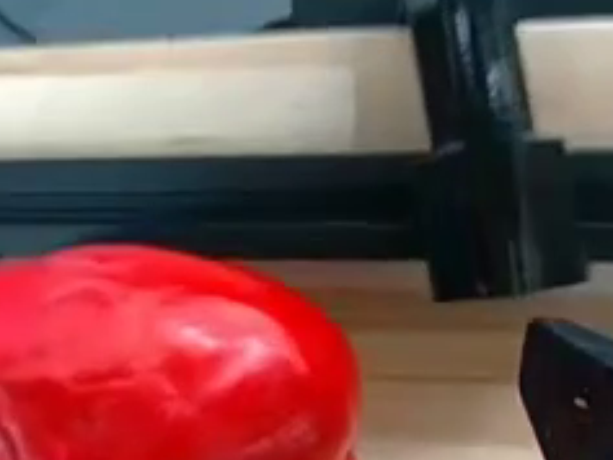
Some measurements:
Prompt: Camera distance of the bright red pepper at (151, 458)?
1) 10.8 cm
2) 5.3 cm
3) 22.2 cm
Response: 1)

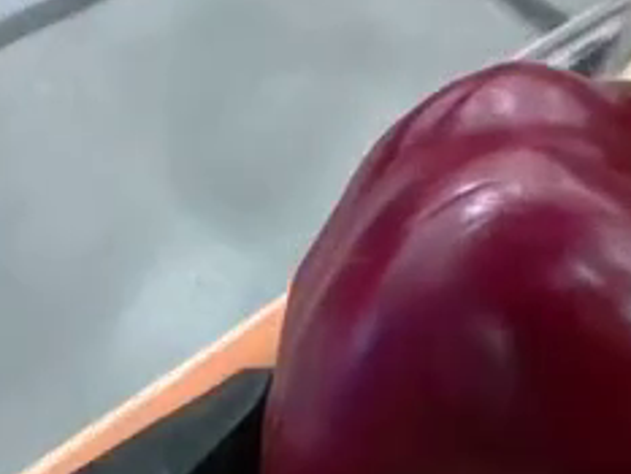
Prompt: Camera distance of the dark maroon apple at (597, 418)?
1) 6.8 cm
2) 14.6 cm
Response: 1)

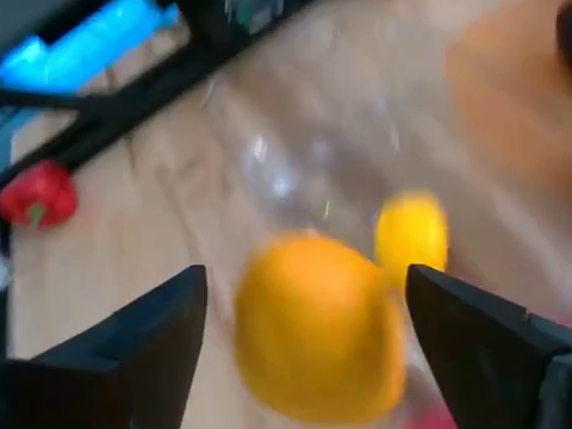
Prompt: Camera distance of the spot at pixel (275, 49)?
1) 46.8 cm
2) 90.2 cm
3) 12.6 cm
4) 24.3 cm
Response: 1)

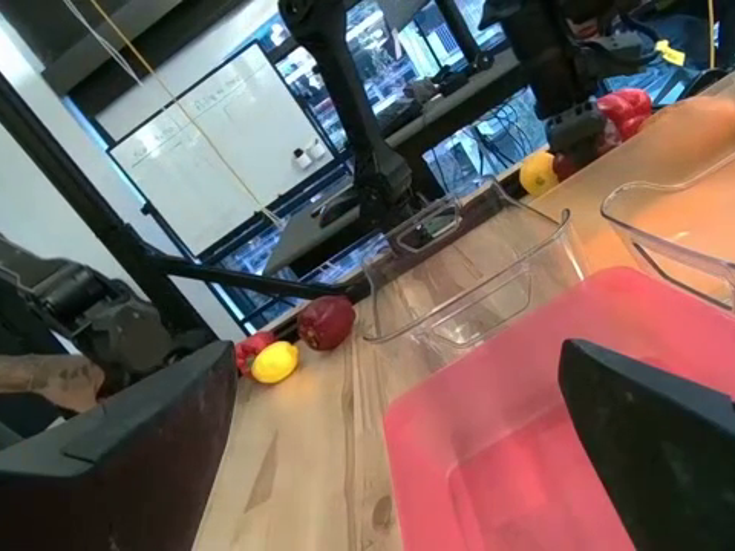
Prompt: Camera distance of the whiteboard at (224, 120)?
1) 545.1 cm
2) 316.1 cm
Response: 2)

